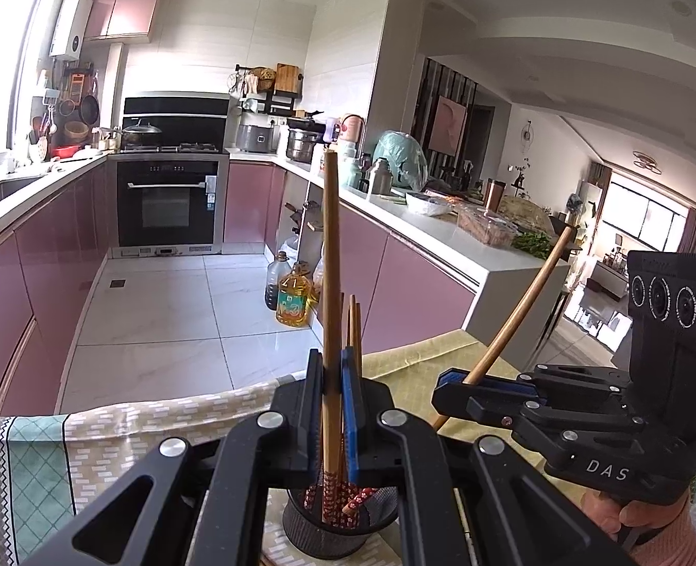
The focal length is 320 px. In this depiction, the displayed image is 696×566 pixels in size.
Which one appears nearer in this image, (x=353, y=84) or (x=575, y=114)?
(x=353, y=84)

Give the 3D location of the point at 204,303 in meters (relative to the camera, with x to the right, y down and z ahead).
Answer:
(-0.852, 0.127, 1.750)

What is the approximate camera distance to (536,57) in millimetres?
2106

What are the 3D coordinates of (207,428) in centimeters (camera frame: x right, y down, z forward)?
(-15.0, 16.0, 29.6)

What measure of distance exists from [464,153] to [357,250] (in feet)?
11.543

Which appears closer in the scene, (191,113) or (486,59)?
(191,113)

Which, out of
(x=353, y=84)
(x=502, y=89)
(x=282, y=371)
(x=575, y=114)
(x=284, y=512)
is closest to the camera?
(x=284, y=512)

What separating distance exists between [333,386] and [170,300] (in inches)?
74.69

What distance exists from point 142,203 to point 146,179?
17.8 cm

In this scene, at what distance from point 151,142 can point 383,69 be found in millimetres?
1671

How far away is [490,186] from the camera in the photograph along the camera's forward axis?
1.223m

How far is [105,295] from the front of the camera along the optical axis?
1.532m

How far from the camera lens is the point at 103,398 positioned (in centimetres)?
95.9

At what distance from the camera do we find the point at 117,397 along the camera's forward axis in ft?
3.267

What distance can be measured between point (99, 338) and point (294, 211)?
139.9 centimetres

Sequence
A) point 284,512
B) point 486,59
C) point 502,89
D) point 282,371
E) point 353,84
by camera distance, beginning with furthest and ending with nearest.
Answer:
point 502,89, point 486,59, point 353,84, point 282,371, point 284,512

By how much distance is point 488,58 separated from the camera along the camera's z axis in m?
2.598

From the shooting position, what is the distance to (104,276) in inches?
66.89

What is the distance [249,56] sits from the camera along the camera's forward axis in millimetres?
2133

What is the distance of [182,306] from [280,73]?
6.917 feet

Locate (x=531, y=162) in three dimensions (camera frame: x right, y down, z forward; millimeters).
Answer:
(3029, -1933, 4275)

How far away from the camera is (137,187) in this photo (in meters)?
1.766

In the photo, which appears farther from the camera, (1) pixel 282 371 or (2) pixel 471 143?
(2) pixel 471 143
